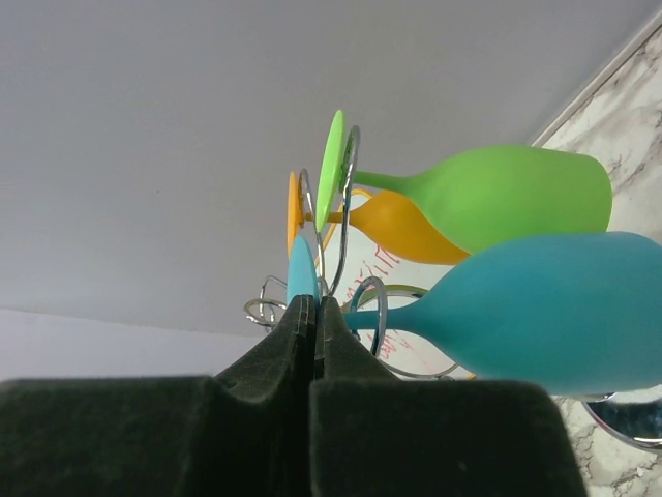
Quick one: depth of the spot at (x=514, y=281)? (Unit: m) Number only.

0.172

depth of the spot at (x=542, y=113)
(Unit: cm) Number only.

53.6

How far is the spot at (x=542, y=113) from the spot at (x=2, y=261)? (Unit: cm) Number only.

94.7

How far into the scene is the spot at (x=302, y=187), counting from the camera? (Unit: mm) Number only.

328

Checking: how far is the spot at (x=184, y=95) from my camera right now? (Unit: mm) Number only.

482

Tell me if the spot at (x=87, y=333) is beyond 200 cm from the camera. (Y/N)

N

